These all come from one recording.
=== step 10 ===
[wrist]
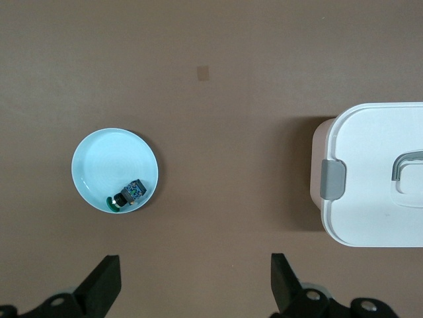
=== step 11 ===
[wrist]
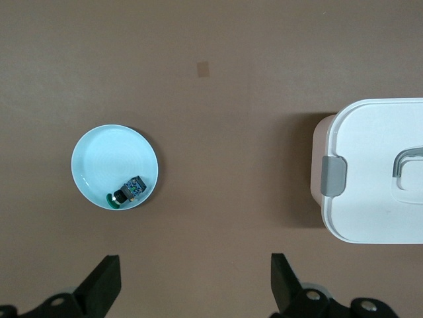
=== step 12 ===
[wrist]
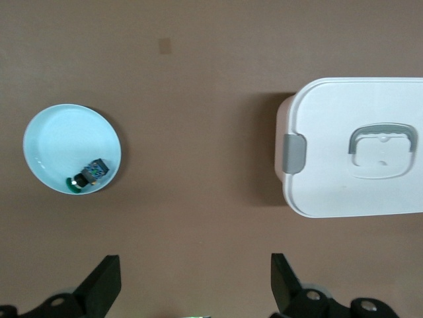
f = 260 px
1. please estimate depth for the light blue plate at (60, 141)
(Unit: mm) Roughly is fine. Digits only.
522
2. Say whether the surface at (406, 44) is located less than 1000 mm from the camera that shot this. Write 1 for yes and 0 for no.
1
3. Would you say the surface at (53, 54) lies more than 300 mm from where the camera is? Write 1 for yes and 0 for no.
1
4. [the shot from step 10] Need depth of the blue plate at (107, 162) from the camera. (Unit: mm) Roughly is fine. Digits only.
559
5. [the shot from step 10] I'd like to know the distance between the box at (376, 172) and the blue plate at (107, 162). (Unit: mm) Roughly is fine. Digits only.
518
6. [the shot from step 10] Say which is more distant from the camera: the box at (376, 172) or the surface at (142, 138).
surface at (142, 138)
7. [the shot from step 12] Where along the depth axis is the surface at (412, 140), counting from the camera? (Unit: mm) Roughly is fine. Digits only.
434
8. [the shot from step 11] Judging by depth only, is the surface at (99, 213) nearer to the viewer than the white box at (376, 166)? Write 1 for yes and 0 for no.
0
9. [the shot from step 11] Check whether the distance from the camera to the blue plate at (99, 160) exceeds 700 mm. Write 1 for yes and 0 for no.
0
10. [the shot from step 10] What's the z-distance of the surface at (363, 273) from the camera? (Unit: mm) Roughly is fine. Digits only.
597
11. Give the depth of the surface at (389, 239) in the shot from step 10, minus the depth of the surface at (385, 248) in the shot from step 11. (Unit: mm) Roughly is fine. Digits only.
-165
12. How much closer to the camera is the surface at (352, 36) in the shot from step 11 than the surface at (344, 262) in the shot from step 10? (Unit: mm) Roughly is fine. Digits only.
81
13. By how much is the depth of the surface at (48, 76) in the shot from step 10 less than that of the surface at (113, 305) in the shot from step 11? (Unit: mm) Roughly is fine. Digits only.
87
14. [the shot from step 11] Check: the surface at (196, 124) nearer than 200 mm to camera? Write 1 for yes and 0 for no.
0
